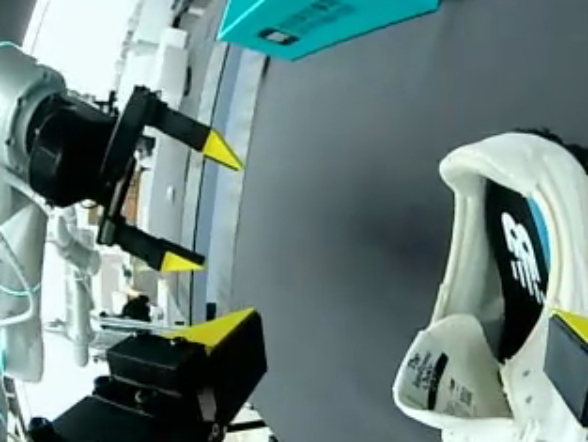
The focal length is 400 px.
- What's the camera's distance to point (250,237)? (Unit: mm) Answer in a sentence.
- Point (250,237) has a depth from the camera of 751 mm.
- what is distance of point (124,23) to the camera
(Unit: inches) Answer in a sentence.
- In camera coordinates, point (124,23) has a depth of 153.6 in.
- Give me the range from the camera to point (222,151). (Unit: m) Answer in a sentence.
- Along the camera's viewing axis, point (222,151) is 0.310 m out.
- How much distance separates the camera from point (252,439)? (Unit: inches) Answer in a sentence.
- In camera coordinates, point (252,439) has a depth of 110.6 in.
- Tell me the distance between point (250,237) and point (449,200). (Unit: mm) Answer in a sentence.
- The direct distance between point (250,237) and point (449,200) works out to 481 mm.
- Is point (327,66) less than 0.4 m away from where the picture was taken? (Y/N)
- N
